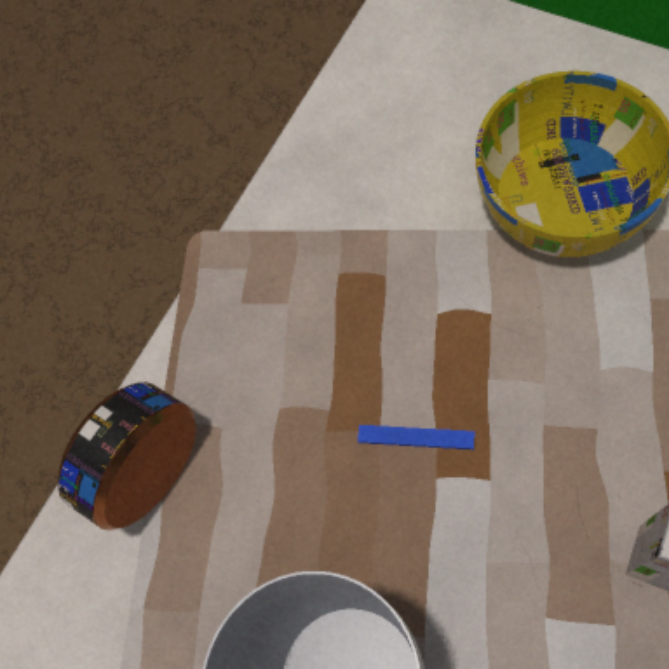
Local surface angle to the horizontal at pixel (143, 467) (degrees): 90
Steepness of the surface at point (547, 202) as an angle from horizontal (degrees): 0
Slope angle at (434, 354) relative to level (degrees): 0
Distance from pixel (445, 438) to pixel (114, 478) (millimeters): 198
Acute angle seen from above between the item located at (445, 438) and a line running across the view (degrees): 6
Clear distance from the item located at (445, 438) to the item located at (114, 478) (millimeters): 101
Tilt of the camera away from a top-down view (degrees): 24
